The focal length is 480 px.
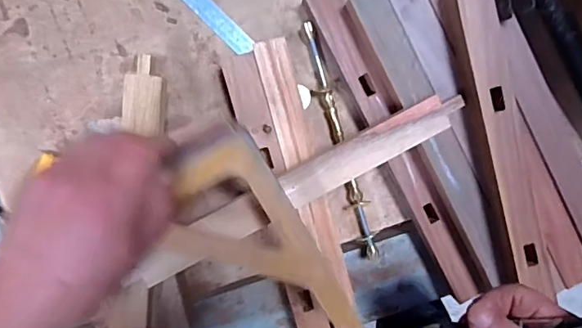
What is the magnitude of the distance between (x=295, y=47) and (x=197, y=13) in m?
0.10

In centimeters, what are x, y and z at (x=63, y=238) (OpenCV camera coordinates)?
(-12.9, 4.3, 28.6)

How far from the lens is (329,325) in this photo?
1.474 ft

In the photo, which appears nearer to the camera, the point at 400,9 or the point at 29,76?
the point at 400,9

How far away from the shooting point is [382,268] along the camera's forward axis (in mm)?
484

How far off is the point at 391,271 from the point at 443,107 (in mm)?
188

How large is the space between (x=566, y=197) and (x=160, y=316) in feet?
1.26

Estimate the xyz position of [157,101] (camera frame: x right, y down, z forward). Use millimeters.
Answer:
(-109, -52, 407)

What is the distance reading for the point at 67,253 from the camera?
0.944 feet

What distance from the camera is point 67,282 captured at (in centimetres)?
29.0

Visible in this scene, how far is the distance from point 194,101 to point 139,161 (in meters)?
0.17

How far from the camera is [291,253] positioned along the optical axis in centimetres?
34.7

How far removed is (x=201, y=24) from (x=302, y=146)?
0.15 m

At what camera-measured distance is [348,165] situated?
389 mm

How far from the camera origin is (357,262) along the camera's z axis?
481 mm

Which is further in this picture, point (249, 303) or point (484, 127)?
point (249, 303)

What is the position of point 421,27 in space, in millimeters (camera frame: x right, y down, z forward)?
(112, -117, 400)

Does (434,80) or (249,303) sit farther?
(249,303)

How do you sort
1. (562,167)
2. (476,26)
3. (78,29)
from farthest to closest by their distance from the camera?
(78,29)
(562,167)
(476,26)

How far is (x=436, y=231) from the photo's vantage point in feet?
1.46

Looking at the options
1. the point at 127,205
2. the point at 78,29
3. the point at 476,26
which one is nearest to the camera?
the point at 127,205

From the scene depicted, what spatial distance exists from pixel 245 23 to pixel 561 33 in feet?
0.95

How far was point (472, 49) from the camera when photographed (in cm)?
37.1
